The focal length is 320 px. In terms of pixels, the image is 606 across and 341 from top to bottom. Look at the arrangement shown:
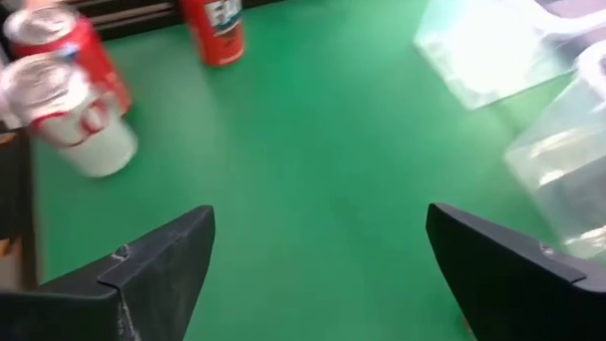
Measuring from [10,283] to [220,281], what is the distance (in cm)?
19.4

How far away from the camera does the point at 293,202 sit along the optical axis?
1.153ft

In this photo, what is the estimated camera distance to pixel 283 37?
1.521ft

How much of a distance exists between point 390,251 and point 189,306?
280mm

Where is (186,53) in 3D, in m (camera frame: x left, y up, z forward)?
(0.159, 0.160, 0.438)

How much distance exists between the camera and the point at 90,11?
431mm

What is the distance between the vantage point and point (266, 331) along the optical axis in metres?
0.295

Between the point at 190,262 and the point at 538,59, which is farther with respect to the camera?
the point at 538,59

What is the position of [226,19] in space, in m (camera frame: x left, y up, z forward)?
(0.087, 0.171, 0.364)

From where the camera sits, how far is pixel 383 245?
13.30 inches

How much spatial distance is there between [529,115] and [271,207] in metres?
0.362

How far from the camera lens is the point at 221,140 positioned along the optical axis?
0.381 m

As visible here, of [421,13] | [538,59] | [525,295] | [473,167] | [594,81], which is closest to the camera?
[525,295]

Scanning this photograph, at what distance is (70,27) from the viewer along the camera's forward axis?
279 mm

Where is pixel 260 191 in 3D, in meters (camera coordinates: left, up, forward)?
(0.046, -0.023, 0.355)

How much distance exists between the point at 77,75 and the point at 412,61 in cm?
40.0

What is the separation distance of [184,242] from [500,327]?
0.079m

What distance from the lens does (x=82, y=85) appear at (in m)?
0.265

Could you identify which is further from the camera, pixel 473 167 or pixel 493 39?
pixel 473 167

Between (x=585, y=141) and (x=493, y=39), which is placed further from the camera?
(x=493, y=39)

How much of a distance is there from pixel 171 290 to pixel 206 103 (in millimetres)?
357

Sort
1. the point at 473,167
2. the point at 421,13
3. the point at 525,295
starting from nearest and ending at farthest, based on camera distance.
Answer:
the point at 525,295
the point at 473,167
the point at 421,13

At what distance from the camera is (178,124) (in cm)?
38.7
